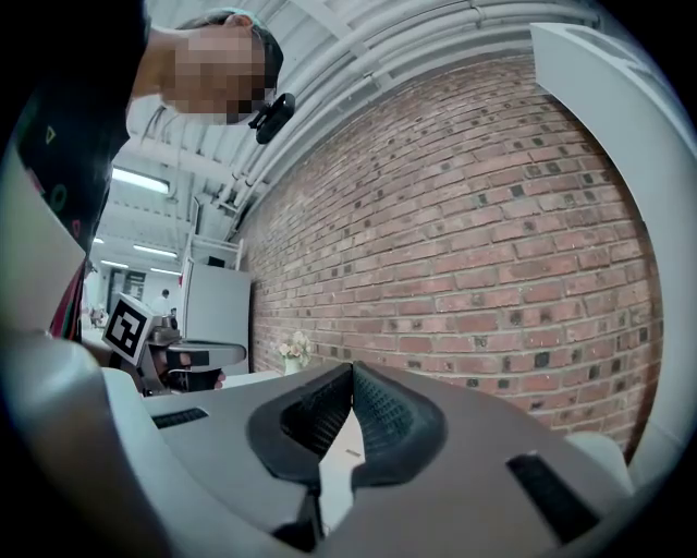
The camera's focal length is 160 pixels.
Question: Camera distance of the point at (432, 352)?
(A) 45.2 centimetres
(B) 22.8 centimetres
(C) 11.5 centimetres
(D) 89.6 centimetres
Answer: A

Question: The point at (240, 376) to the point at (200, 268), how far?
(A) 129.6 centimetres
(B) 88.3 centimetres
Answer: B

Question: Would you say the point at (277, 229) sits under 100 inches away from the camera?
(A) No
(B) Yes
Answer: B

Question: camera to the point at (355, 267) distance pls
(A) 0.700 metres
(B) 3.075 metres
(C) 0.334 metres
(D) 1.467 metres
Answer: A

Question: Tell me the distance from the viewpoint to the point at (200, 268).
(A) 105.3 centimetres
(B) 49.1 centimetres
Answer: A

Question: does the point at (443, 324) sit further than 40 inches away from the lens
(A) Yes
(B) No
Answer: B

